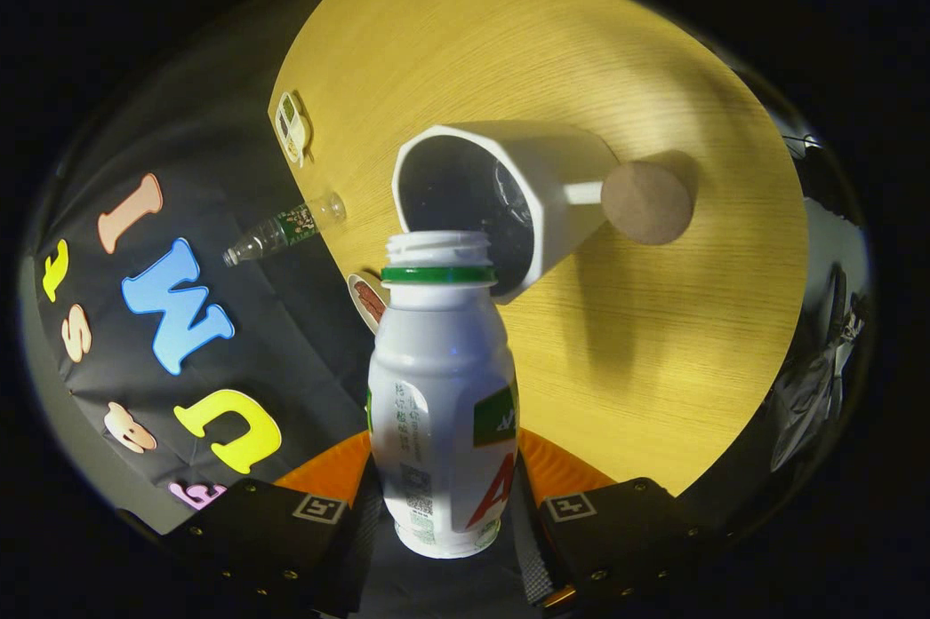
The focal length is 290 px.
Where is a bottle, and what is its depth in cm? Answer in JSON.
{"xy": [443, 400], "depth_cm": 8.1}
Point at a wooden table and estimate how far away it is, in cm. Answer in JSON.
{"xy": [674, 356], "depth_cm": 21.8}
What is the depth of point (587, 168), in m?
0.114
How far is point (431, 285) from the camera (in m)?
0.083
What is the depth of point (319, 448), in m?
0.758
